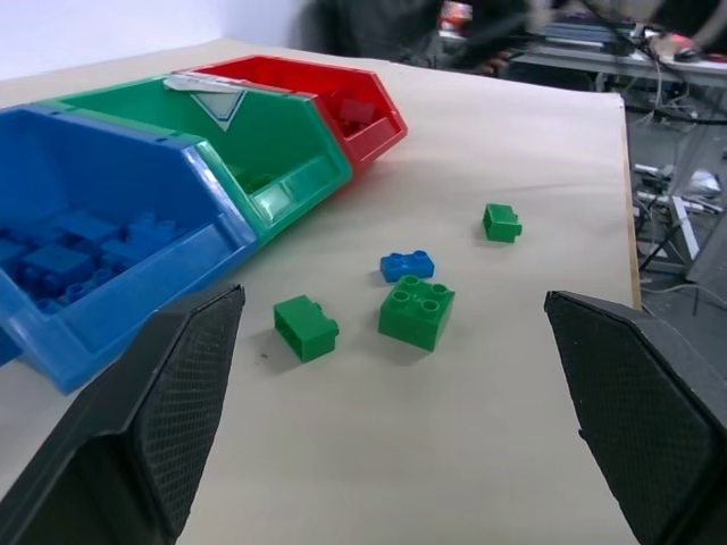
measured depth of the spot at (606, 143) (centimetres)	52.6
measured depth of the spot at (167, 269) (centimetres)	20.9
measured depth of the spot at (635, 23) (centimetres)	37.1
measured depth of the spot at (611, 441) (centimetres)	7.6
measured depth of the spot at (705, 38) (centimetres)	32.6
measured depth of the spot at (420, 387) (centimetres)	21.6
